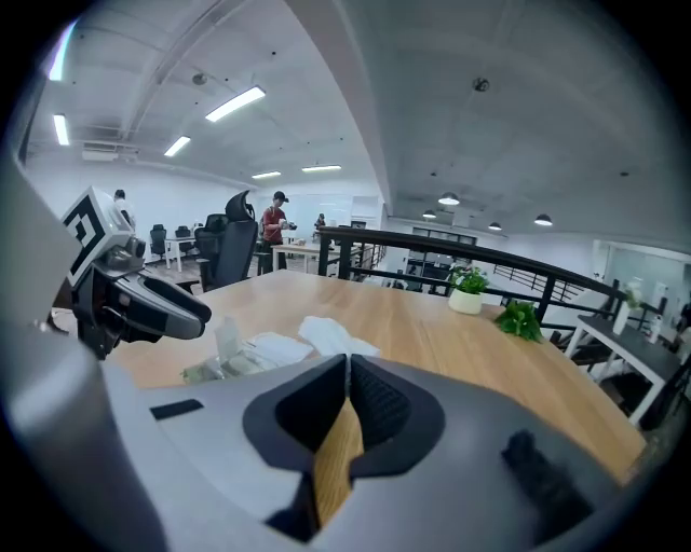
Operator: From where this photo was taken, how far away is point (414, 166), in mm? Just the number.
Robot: 3964
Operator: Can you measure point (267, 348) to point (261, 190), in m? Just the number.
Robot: 7.042
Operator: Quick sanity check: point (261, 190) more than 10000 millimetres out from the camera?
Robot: no
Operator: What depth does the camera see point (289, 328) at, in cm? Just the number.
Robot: 36.3
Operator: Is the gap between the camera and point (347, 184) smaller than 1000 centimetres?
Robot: yes
